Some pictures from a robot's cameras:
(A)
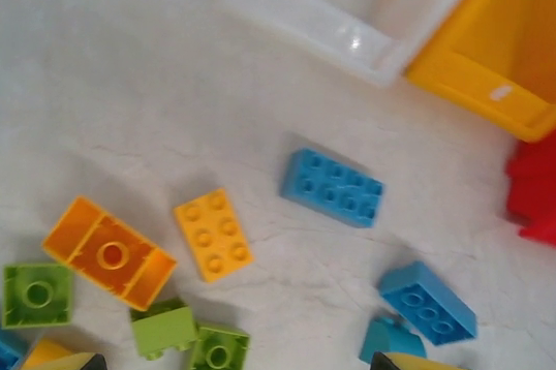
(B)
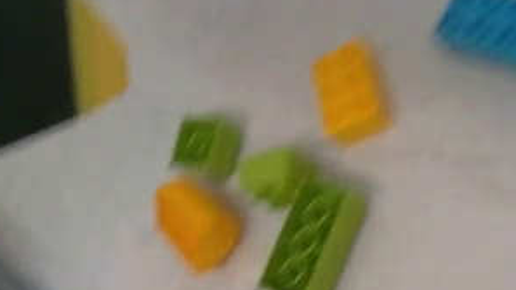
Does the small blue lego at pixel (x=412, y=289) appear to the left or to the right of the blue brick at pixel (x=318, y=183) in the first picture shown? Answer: Right.
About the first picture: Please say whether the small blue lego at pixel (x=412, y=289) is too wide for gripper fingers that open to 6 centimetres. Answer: Nope.
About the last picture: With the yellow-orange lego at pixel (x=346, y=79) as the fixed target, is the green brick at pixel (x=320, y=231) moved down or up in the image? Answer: Up.
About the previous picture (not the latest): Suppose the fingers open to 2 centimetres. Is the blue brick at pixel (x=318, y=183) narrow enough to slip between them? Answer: Nope.
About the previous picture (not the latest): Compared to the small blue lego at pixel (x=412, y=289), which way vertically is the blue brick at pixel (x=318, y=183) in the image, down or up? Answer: Up.
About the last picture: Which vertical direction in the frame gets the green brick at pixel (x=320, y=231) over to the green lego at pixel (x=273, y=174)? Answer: Up.
